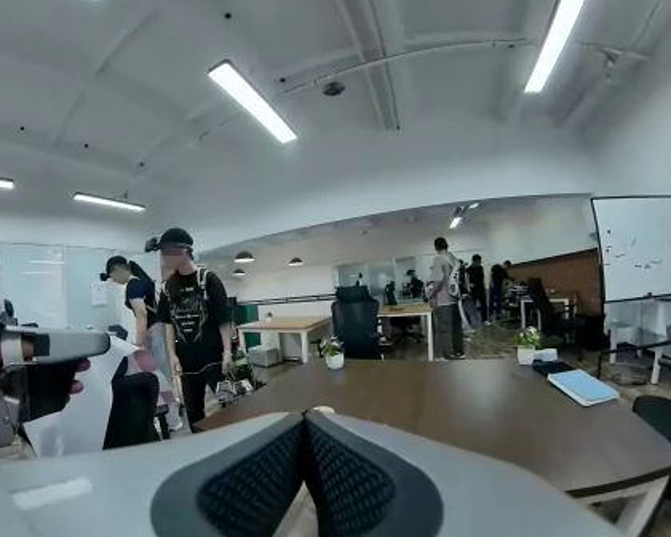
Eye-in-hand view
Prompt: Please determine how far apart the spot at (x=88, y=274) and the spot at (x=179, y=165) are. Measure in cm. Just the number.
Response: 281.8

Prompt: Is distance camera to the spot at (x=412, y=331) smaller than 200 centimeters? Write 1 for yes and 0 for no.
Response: 0

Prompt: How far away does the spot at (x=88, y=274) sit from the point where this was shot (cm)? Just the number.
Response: 332.7

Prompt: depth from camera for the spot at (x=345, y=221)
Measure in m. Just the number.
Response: 3.713

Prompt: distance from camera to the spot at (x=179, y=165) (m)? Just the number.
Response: 3.900

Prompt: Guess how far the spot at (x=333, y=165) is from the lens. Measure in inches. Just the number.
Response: 145.8

